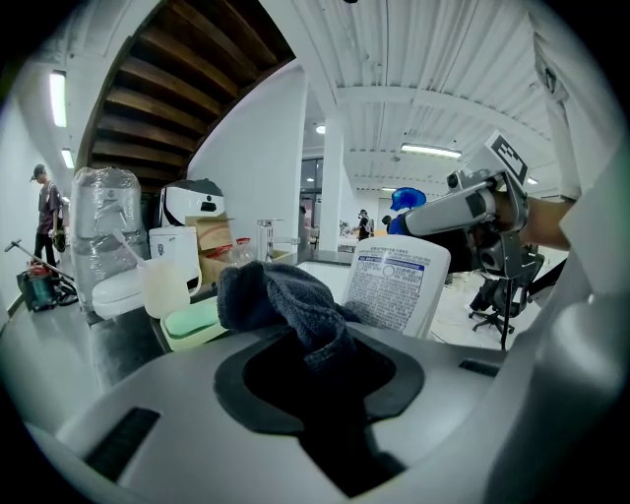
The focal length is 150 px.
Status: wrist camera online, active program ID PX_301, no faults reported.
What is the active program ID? PX_301
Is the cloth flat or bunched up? bunched up
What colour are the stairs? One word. Brown
How far off is the white blue-pump plastic soap dispenser seen at (398, 290) from whoever took this picture? Use m. Roughly is fine. Number only. 0.11
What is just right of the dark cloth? a white bottle with a printed label
